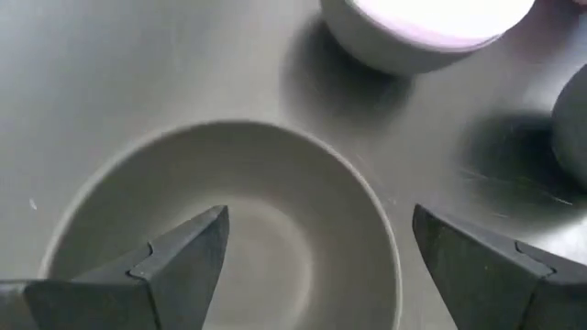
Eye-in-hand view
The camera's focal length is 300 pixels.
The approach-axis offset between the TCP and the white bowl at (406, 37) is 0.106 meters.
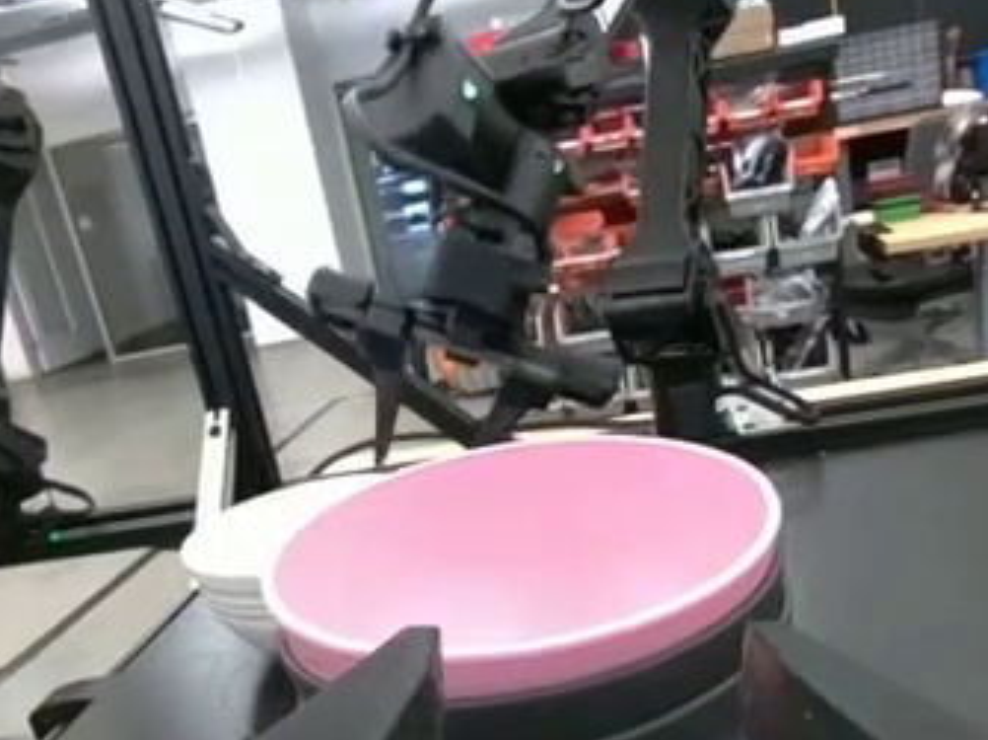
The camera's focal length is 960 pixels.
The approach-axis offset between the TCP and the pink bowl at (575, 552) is 0.211 meters.
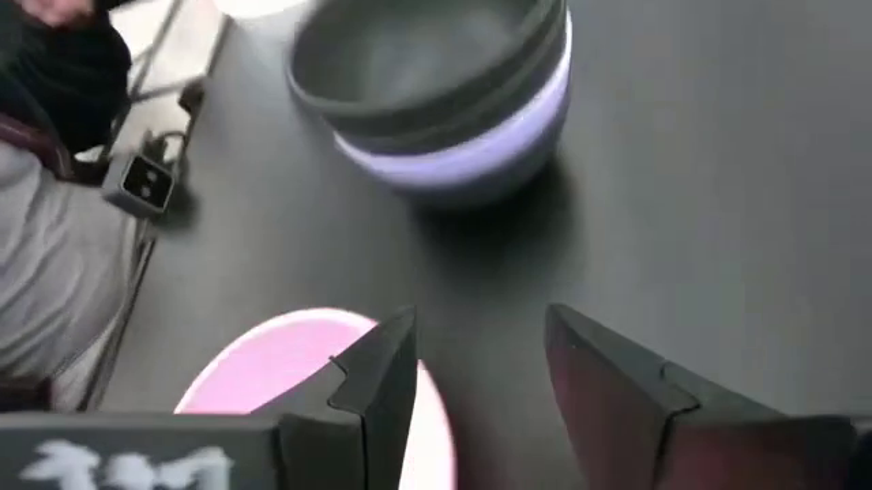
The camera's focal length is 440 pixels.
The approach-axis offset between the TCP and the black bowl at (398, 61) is 0.221 meters.
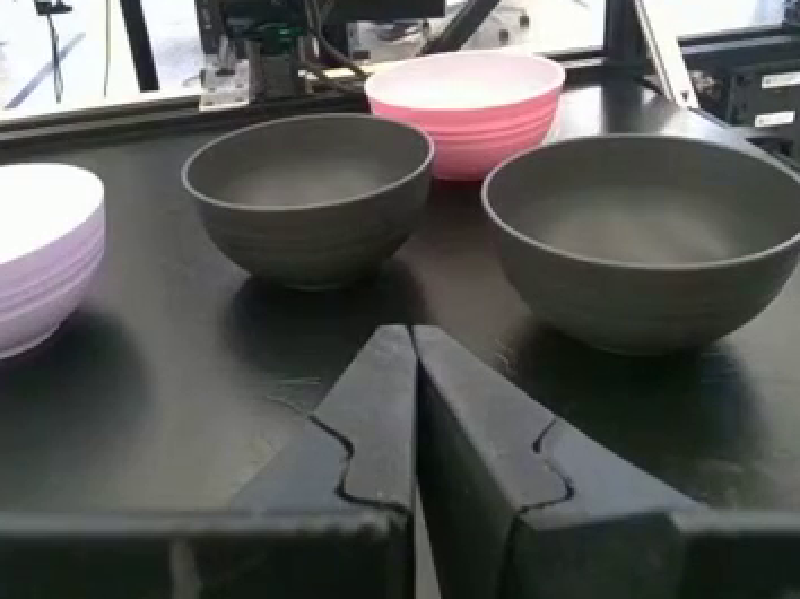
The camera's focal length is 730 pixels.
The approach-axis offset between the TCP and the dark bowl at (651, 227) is 0.295 meters.
